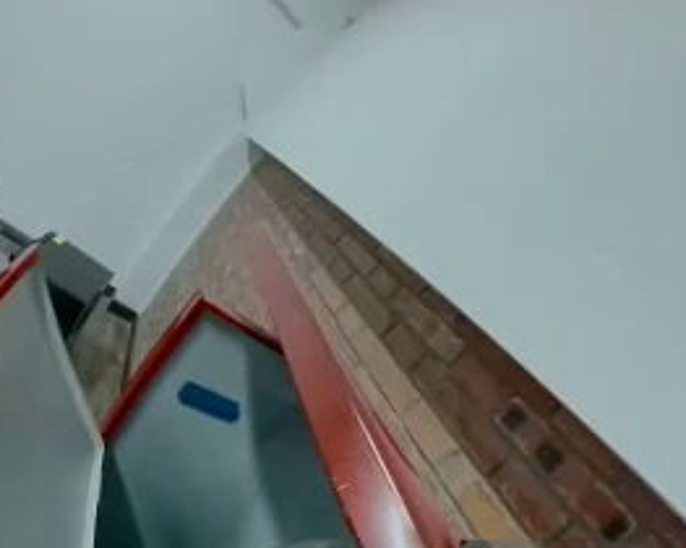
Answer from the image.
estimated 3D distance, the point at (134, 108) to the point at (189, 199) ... 65.1 centimeters
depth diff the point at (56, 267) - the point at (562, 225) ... 186.6 centimeters
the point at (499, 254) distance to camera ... 48.2 centimeters
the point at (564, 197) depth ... 45.9 centimeters
